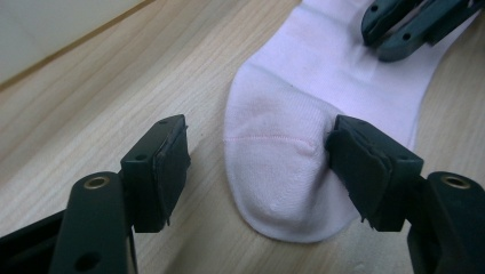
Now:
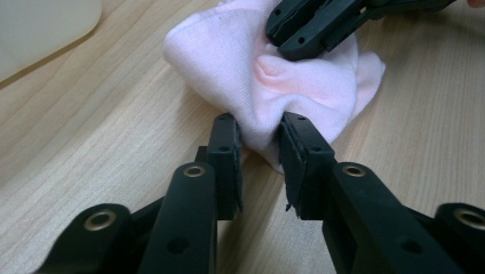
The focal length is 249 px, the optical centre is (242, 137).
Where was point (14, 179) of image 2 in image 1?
[142, 78]
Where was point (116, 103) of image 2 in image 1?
[209, 30]
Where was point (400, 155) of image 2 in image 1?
[463, 84]
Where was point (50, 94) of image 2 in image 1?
[160, 22]
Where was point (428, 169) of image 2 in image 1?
out of view
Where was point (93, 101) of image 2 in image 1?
[191, 28]
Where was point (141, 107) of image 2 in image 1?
[229, 34]
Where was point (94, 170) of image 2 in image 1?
[197, 76]
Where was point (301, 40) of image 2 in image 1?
moved
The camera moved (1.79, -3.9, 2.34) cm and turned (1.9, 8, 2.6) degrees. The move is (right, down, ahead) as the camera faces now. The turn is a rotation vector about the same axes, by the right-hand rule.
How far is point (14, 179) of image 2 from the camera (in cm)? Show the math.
In image 1: (142, 78)
Lens distortion: small
Corrected for the turn = (142, 78) rotated by (-1.9, -8, -2.6) degrees = (97, 89)
Parallax in y = 89 − 179 = -90 px
Pixels from centre = 89 − 137 = -48 px
Depth = (focal length × move down − pixels from centre × move ahead) ÷ parallax = (249 × (-3.9) − (-48) × 2.34) ÷ (-90) = (-971.1 − (-112.32)) ÷ (-90) = -858.78 ÷ (-90) = 9.5 cm
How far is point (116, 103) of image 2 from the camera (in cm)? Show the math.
In image 1: (209, 30)
Lens distortion: small
Corrected for the turn = (209, 30) rotated by (-1.9, -8, -2.6) degrees = (169, 39)
Parallax in y = 39 − 103 = -64 px
Pixels from centre = 39 − 137 = -98 px
Depth = (focal length × move down − pixels from centre × move ahead) ÷ parallax = (249 × (-3.9) − (-98) × 2.34) ÷ (-64) = (-971.1 − (-229.32)) ÷ (-64) = -741.78 ÷ (-64) = 11.6 cm
